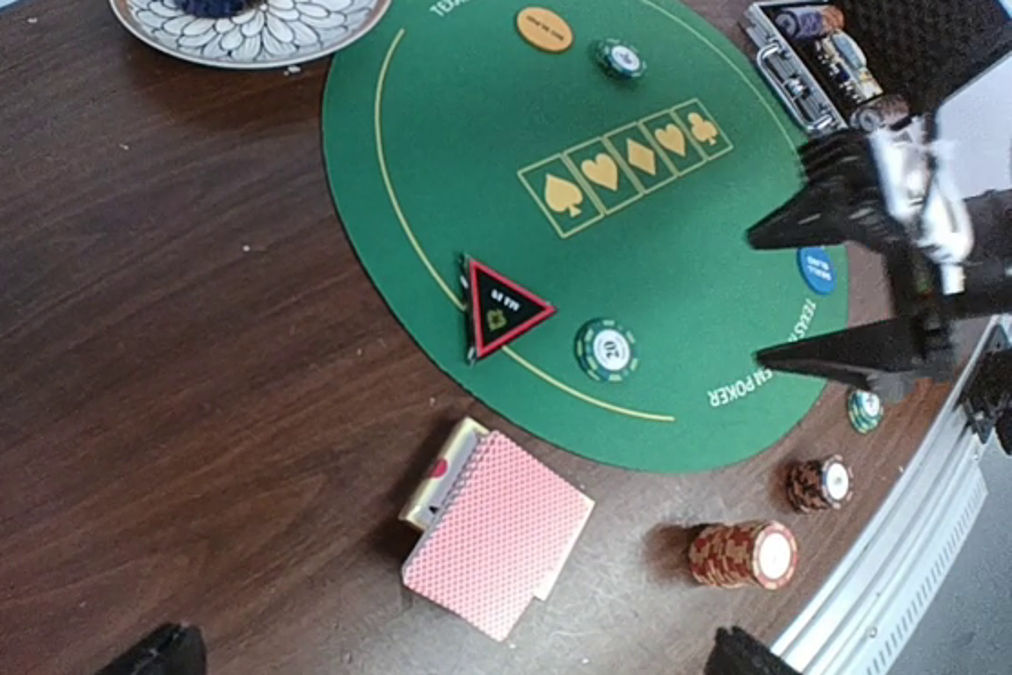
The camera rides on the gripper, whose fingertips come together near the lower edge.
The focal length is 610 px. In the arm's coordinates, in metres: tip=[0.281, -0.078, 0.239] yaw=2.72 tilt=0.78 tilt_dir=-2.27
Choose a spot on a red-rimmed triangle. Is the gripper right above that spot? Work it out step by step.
Red-rimmed triangle: at (505, 308)
Going straight down, the gripper lands at: (338, 582)
Offset right in the picture ≈ 0.090 m
Offset up in the picture ≈ 0.160 m
Picture right, in the arm's axes = (cos(yaw), sin(yaw)) = (cos(2.72), sin(2.72)) = (-0.912, 0.409)
Picture up, in the arm's axes = (-sin(yaw), cos(yaw)) = (-0.409, -0.912)
Move = offset right × picture right + offset up × picture up = 0.090 × (-0.912, 0.409) + 0.160 × (-0.409, -0.912) = (-0.148, -0.109) m
Target = tip + move = (0.281, -0.078) + (-0.148, -0.109) = (0.133, -0.187) m
Distance to move = √((-0.148)² + (-0.109)²) = 0.184 m
Lined up (within 0.02 m)? 0.184 ≥ 0.02, so no
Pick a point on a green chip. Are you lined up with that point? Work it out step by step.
Green chip: at (605, 348)
Going straight down, the gripper lands at: (338, 582)
Offset right in the picture ≈ 0.160 m
Offset up in the picture ≈ 0.143 m
Picture right, in the arm's axes = (cos(yaw), sin(yaw)) = (cos(2.72), sin(2.72)) = (-0.912, 0.409)
Picture up, in the arm's axes = (-sin(yaw), cos(yaw)) = (-0.409, -0.912)
Move = offset right × picture right + offset up × picture up = 0.160 × (-0.912, 0.409) + 0.143 × (-0.409, -0.912) = (-0.204, -0.065) m
Target = tip + move = (0.281, -0.078) + (-0.204, -0.065) = (0.077, -0.143) m
Distance to move = √((-0.204)² + (-0.065)²) = 0.214 m
Lined up (within 0.02 m)? 0.214 ≥ 0.02, so no
